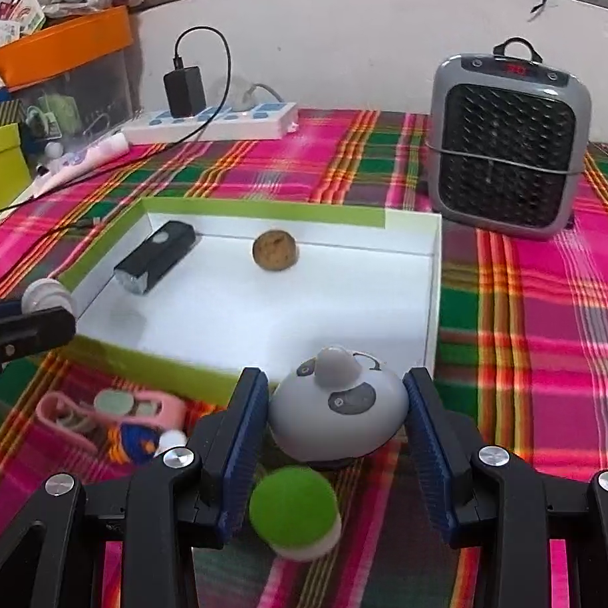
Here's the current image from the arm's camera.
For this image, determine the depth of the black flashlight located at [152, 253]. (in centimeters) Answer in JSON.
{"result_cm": 27.5}

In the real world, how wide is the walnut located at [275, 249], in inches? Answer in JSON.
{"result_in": 1.2}

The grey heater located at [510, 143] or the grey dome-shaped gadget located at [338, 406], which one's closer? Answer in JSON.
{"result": "grey dome-shaped gadget"}

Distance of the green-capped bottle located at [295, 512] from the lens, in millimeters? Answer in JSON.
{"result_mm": 134}

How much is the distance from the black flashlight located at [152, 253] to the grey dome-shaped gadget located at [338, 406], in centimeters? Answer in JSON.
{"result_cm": 22.0}

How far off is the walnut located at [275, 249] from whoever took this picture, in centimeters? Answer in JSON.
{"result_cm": 27.1}

